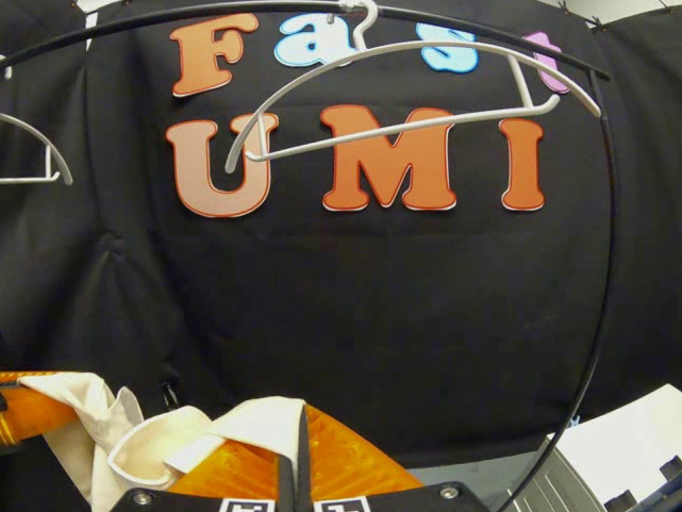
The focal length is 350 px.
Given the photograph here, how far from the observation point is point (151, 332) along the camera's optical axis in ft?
3.076

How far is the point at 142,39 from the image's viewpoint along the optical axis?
741mm

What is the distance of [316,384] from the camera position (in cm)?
100.9

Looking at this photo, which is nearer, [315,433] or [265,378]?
[315,433]

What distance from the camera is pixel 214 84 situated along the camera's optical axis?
32.60 inches

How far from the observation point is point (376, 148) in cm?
91.3

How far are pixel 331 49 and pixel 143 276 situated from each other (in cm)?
97.4

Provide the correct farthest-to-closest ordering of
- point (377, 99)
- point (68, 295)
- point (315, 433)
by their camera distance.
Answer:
1. point (377, 99)
2. point (68, 295)
3. point (315, 433)

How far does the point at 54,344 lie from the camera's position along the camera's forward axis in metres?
0.627

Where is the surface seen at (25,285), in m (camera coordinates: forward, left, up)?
(0.567, 0.772, -0.090)

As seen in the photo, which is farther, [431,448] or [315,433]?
[431,448]

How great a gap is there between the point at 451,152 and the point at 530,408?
1.104 metres

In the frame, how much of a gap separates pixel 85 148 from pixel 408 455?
1.620 metres

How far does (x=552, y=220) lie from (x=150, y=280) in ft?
4.363

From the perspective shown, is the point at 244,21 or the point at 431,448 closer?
the point at 244,21

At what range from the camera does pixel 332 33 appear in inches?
32.64

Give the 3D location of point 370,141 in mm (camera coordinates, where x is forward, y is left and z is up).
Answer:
(908, -92, 364)

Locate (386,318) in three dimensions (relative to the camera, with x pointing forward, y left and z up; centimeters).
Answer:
(97.5, -13.7, -20.7)

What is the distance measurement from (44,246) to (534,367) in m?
1.608

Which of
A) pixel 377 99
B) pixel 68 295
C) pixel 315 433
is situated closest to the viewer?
pixel 315 433

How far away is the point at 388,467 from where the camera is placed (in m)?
0.091

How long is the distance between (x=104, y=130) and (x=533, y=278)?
56.93 inches

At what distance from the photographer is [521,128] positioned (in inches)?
36.88
